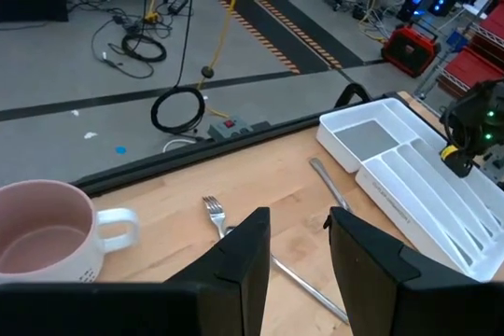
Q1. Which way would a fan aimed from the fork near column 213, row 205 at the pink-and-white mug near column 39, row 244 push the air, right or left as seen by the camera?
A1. left

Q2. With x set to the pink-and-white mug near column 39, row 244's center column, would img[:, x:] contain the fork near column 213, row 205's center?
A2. yes

